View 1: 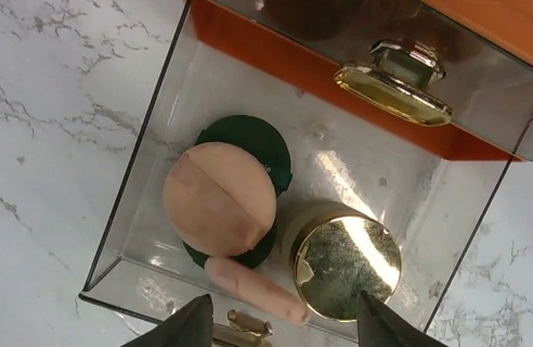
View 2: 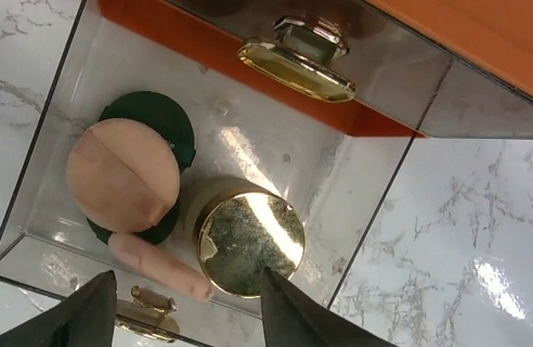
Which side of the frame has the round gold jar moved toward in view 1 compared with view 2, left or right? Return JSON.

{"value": "right"}

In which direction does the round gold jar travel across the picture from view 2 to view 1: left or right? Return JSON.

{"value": "right"}

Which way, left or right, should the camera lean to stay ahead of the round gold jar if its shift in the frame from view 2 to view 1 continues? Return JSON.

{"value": "right"}

